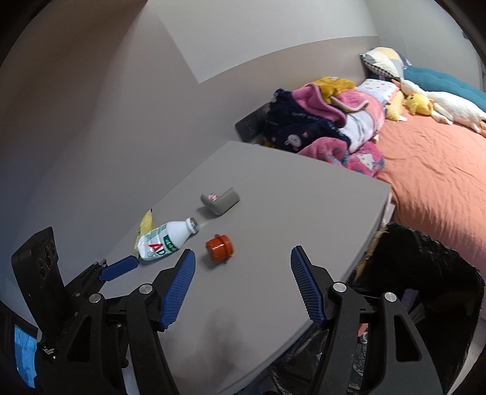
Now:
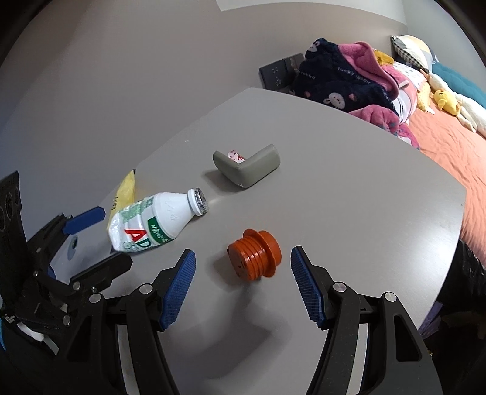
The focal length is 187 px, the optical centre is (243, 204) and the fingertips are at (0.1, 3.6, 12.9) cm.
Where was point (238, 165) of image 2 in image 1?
[213, 201]
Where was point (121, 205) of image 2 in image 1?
[144, 232]
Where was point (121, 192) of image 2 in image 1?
[143, 224]
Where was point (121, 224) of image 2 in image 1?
[146, 242]
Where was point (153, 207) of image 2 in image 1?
[166, 229]
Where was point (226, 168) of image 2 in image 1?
[208, 204]
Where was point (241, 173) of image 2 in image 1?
[215, 206]
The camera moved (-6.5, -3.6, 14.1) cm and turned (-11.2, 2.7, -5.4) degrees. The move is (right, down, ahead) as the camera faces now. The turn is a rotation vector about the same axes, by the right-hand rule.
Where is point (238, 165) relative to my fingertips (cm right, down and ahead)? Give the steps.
Same point in image 1: (213, 201)
Lens distortion: small
Corrected for the turn = (213, 201) rotated by (11.2, -2.7, 5.4) degrees = (205, 160)
Parallax in x = 205 - 238 = -33 px
Pixels from centre = 205 - 243 = -38 px
Depth = (focal length * move right - pixels from centre * move ahead) / parallax = (187 * (-6.5) - (-38) * 14.1) / (-33) = (-1215.5 - (-535.8)) / (-33) = -679.7 / (-33) = 20.6 cm
Right of the camera = (x - centre x) * depth / focal length = (238 - 243) * 20.6 / 187 = -0.6 cm
Down from the camera = (y - centre y) * depth / focal length = (165 - 204) * 20.6 / 187 = -4.3 cm
Offset = (right, down, depth) - fingertips = (-0.6, -4.3, 20.6) - (0.1, 3.6, 12.9) = (-0.7, -7.9, 7.7) cm
Would closing now pinch that exact spot? no
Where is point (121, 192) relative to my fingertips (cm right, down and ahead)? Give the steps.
Same point in image 1: (143, 224)
Lens distortion: too large to triangulate
Estimated depth: about 27.1 cm
Right of the camera: about -20.9 cm
Down from the camera: about -2.1 cm
Offset = (right, down, depth) - fingertips = (-20.9, -2.1, 27.1) - (0.1, 3.6, 12.9) = (-21.0, -5.7, 14.2) cm
Would closing now pinch that exact spot? no
